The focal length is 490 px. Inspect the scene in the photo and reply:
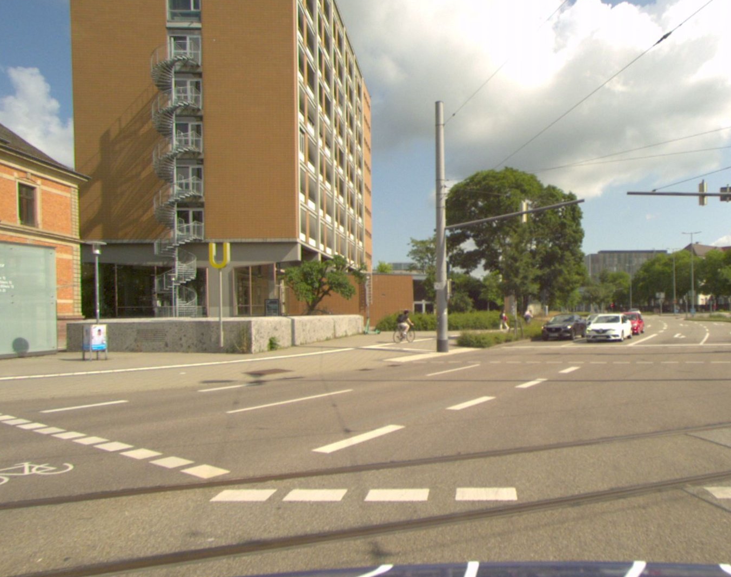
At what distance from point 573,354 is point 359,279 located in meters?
27.2

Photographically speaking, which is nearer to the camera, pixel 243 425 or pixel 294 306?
pixel 243 425

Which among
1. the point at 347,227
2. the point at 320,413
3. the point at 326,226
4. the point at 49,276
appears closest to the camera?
the point at 320,413

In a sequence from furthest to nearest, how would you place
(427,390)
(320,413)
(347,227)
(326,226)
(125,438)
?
(347,227)
(326,226)
(427,390)
(320,413)
(125,438)

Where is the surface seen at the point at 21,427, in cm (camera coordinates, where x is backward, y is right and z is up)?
(-949, -545, -234)

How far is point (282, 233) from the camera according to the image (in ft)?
145

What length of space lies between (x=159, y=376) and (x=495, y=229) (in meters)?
60.7

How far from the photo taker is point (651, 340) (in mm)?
22261

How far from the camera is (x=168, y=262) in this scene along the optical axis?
46064 mm

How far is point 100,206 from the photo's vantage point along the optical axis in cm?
4677

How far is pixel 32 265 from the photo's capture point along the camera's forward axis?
2172 cm

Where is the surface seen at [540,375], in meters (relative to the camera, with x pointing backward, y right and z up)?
(-12.11, 4.64, -2.28)

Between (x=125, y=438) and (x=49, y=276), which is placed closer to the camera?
(x=125, y=438)

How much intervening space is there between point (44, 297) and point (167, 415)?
588 inches

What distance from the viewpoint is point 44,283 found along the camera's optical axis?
22.1 m

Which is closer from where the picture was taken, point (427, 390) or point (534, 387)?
point (534, 387)

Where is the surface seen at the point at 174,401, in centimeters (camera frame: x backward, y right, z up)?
(-1169, -389, -247)

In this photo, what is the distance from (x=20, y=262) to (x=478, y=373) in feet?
57.3

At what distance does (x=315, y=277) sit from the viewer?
138 feet

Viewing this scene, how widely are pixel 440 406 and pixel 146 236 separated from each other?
41.9 metres

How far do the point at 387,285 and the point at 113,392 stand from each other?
34.9m

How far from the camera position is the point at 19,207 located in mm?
33802

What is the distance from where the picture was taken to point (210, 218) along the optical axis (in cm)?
4518
